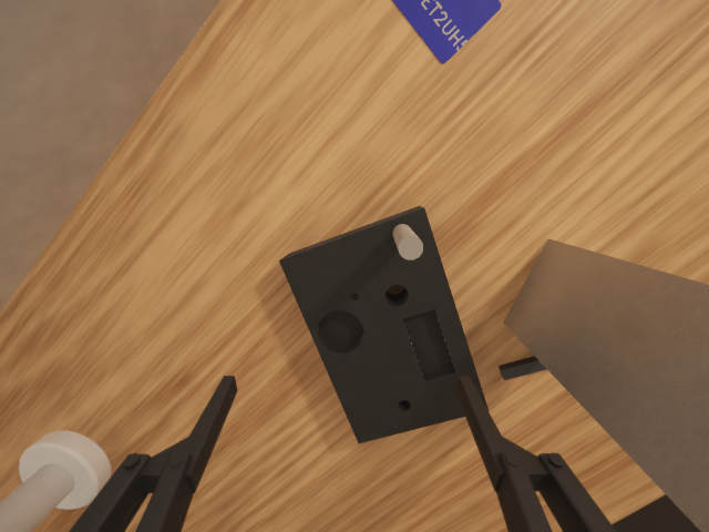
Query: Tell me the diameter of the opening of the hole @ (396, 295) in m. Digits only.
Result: 0.02
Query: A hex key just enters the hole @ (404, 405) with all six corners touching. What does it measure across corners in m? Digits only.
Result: 0.01
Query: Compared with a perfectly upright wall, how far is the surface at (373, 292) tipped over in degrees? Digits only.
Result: 90
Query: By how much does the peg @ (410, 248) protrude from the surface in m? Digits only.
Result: 0.06
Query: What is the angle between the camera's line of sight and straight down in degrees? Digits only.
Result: 15
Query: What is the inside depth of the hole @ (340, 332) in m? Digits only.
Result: 0.01
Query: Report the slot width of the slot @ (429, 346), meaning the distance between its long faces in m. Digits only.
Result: 0.03
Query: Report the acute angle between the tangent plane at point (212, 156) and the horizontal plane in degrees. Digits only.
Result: 0
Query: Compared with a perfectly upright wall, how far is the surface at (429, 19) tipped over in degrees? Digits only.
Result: 90
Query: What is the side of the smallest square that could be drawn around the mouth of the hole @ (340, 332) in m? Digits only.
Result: 0.04
